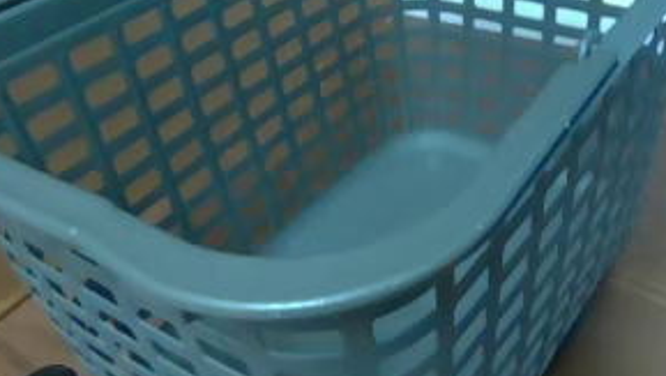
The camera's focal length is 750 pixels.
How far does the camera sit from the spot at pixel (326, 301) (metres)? 0.191 m
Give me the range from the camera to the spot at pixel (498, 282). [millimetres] 291 mm
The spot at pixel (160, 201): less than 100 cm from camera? Yes
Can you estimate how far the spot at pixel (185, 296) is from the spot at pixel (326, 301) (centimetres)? 3.7 cm
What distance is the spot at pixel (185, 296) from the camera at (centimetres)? 20.0 cm
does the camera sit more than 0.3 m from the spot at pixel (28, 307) Yes
